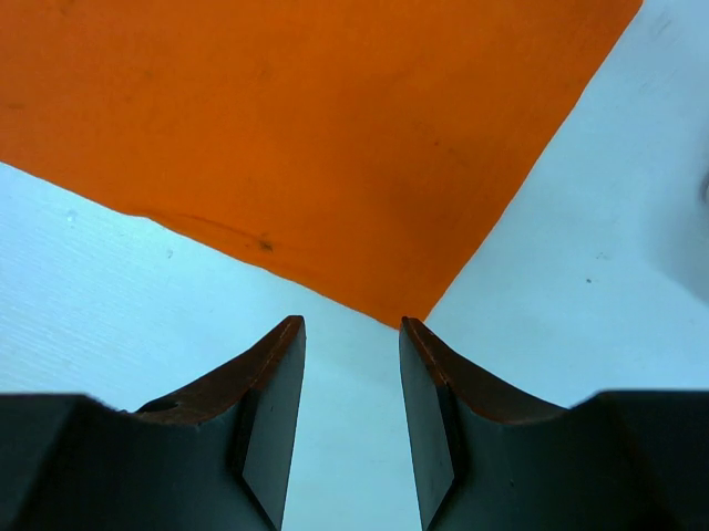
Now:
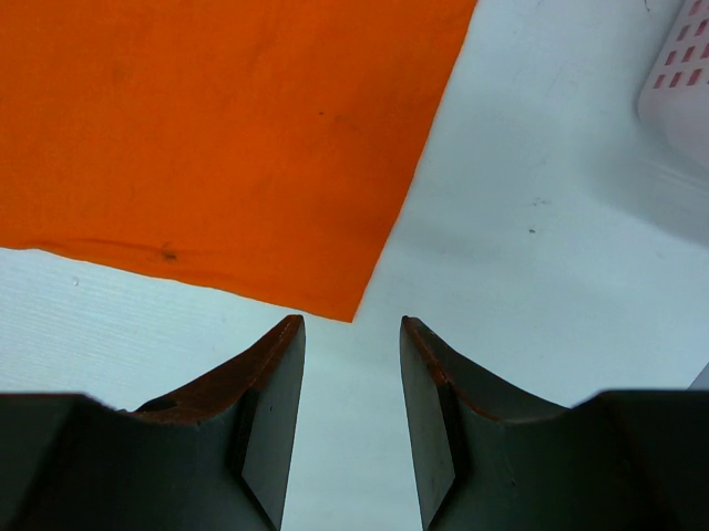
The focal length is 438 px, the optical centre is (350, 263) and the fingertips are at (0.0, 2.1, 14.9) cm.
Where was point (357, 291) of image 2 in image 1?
[426, 307]
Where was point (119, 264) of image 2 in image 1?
[217, 246]
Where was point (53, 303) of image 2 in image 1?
[142, 271]
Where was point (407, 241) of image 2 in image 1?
[479, 272]
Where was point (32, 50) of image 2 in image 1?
[197, 37]
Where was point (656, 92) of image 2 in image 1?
out of view
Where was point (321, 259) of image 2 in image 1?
[402, 273]
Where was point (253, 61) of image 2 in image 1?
[390, 86]
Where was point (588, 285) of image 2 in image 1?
[626, 335]
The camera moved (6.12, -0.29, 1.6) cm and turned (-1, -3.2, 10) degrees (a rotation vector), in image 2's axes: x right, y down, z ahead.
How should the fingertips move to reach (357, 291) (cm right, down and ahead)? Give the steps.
In image 1: (426, 307)
Lens distortion: small
With the camera's turn undone = (426, 307) rotated by (1, 3.2, -10) degrees = (457, 284)
Shift in x = 457 - 357 = 100 px
Pixels from centre = 457 - 350 = 107 px
Depth = (focal length * move right - pixels from centre * move ahead) / shift = (438 * 6.12 - 107 * 1.6) / 100 = (2680.56 - 171.2) / 100 = 2509.36 / 100 = 25.1 cm
Right of the camera = (x - centre x) * depth / focal length = (357 - 350) * 25.1 / 438 = 0.4 cm
Down from the camera = (y - centre y) * depth / focal length = (291 - 263) * 25.1 / 438 = 1.6 cm
Offset = (right, down, depth) - fingertips = (0.4, 1.6, 25.1) - (0.0, 2.1, 14.9) = (0.4, -0.5, 10.2) cm
Between the fingers? no
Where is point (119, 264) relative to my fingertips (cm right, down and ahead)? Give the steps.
In image 1: (217, 246)
Lens distortion: small
With the camera's turn undone = (217, 246) rotated by (1, 3.2, -10) degrees = (242, 260)
Shift in x = 242 - 119 = 123 px
Pixels from centre = 242 - 350 = -108 px
Depth = (focal length * move right - pixels from centre * move ahead) / shift = (438 * 6.12 - (-108) * 1.6) / 123 = (2680.56 - (-172.8)) / 123 = 2853.36 / 123 = 23.2 cm
Right of the camera ~ -12.4 cm
Down from the camera ~ 0.1 cm
Offset = (right, down, depth) - fingertips = (-12.4, 0.1, 23.2) - (0.0, 2.1, 14.9) = (-12.4, -2.0, 8.3) cm
Between the fingers? no
